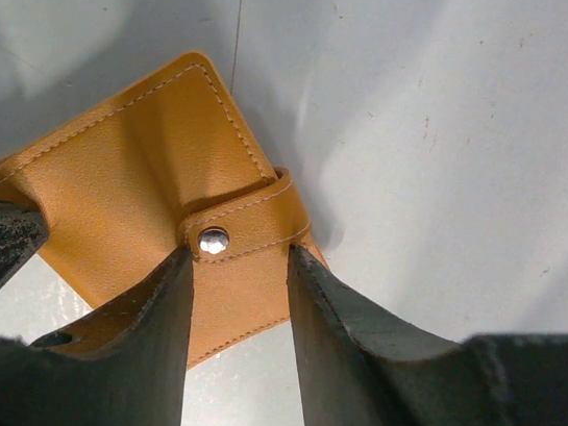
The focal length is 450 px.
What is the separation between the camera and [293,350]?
204 mm

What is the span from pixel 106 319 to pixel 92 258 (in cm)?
6.0

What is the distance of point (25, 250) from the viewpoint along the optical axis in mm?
123

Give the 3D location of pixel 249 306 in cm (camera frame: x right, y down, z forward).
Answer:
(-1.3, 3.3, 16.0)

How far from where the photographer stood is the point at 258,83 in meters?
0.13

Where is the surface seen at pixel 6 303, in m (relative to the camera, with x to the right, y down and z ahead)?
(-0.101, 0.033, 0.154)

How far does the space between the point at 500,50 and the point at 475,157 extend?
0.04 meters

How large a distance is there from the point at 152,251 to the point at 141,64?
57 mm

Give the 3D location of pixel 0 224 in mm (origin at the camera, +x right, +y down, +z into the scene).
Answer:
(-75, 3, 111)

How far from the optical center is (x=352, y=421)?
0.220ft

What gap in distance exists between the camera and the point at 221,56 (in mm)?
125

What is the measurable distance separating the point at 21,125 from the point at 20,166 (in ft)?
0.05

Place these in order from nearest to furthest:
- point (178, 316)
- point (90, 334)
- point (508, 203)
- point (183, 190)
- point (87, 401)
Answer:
point (87, 401), point (90, 334), point (178, 316), point (183, 190), point (508, 203)

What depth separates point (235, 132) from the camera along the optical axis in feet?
0.41

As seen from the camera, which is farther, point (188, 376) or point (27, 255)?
point (188, 376)

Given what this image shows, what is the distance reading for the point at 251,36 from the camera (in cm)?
12.4

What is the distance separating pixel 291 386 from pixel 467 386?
191mm

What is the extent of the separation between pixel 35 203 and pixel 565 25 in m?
0.17

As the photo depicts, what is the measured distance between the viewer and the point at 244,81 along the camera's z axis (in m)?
0.13

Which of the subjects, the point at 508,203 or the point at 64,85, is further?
the point at 508,203

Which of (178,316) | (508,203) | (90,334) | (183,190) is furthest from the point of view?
(508,203)

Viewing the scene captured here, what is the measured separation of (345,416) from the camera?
71mm

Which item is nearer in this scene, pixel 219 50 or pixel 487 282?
pixel 219 50
